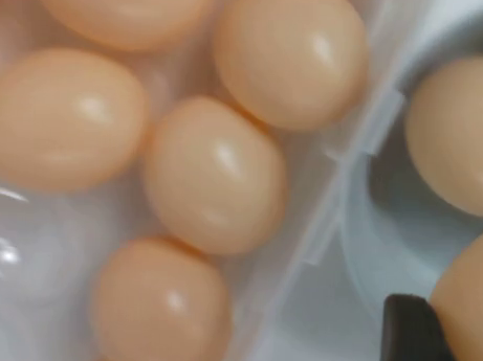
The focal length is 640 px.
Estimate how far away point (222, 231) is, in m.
0.19
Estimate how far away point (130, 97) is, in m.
0.19
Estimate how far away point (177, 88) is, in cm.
21.6
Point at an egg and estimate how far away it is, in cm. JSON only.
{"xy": [291, 51], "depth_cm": 17.9}
